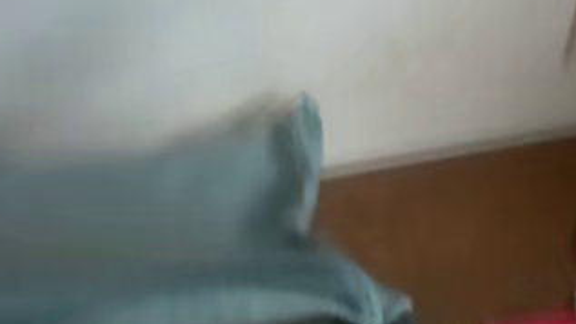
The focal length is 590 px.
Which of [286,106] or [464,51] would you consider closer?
[464,51]

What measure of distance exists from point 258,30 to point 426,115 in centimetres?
22.8

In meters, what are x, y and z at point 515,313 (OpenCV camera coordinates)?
(0.229, 0.154, 0.578)

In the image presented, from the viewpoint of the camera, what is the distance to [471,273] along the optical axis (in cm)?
61.0

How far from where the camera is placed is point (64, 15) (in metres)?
0.506

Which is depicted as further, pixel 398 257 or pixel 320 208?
pixel 320 208

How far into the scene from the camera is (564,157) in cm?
67.6

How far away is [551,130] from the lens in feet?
2.279

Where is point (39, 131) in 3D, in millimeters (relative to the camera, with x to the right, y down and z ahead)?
(-240, -31, 615)

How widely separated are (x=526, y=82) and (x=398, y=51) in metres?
0.166

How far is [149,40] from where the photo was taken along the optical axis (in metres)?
0.534

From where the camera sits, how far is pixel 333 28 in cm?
53.9

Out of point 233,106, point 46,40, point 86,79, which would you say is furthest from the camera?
point 233,106

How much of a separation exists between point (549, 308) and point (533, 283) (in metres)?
0.030

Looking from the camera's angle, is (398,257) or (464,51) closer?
(464,51)

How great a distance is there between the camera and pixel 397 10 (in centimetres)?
52.8

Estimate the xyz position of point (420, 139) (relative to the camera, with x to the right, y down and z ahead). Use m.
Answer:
(0.159, -0.027, 0.688)

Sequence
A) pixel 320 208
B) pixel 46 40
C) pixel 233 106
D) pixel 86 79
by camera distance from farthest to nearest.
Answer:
1. pixel 320 208
2. pixel 233 106
3. pixel 86 79
4. pixel 46 40

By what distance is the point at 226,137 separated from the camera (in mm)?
650

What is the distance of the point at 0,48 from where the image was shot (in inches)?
20.76

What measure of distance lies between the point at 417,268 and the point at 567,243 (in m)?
0.168

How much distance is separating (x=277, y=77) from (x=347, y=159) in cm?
16.7

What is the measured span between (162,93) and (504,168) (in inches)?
15.54
